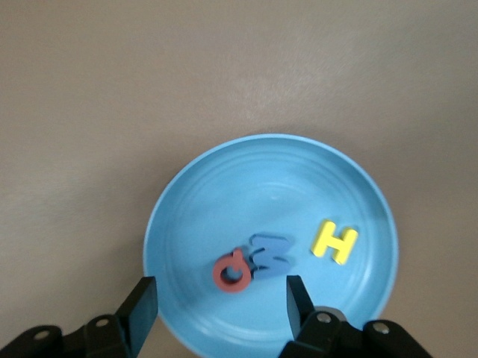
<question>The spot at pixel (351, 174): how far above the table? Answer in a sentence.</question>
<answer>The spot at pixel (351, 174) is 0.7 in above the table.</answer>
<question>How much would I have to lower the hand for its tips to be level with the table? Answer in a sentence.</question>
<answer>To bring its tips level with the table, the hand must descend 3.3 in.</answer>
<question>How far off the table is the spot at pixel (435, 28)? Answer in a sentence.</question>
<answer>The spot at pixel (435, 28) is 0.0 in above the table.</answer>
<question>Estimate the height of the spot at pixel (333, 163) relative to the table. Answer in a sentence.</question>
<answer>Relative to the table, the height of the spot at pixel (333, 163) is 0.7 in.</answer>
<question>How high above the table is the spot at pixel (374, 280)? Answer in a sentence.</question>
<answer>The spot at pixel (374, 280) is 0.7 in above the table.</answer>
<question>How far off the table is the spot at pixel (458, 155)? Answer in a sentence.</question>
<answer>Measured up from the table, the spot at pixel (458, 155) is at 0.0 in.</answer>
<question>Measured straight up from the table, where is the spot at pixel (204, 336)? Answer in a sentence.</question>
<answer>The spot at pixel (204, 336) is 0.7 in above the table.</answer>
